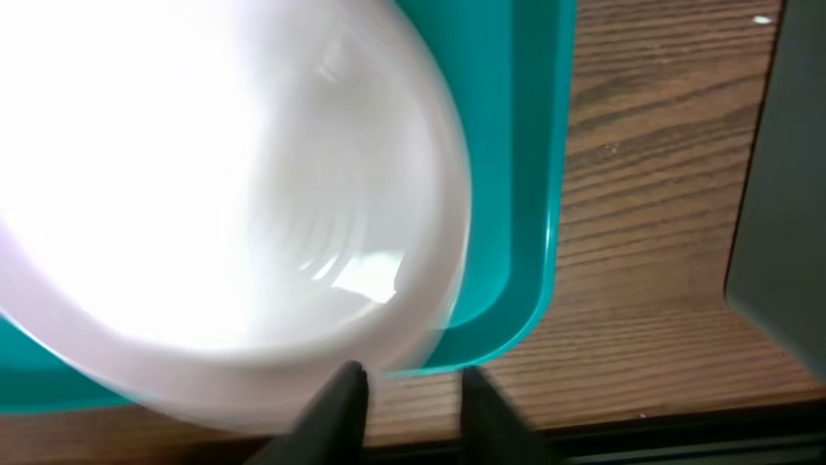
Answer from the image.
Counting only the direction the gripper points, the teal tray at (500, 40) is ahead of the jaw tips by 3 inches.
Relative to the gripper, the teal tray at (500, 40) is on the right.
